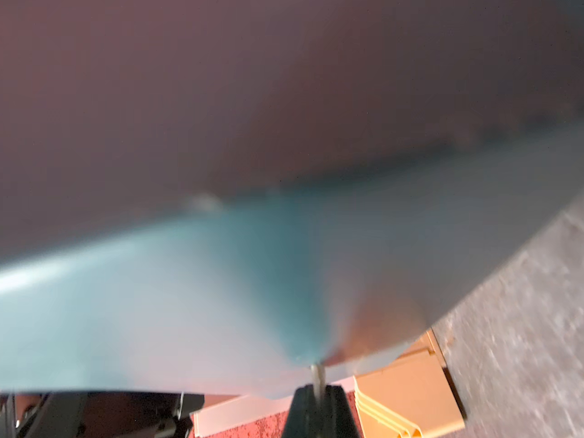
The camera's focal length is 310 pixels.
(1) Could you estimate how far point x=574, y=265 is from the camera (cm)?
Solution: That's 11.8 cm.
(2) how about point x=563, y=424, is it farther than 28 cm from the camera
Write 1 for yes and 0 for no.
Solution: 0
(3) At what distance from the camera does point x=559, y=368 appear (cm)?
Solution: Roughly 14.0 cm.
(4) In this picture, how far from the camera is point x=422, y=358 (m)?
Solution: Depth: 0.305 m.
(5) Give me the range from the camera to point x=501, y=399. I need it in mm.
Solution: The depth is 202 mm.
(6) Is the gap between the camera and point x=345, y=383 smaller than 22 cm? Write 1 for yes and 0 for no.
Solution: 0
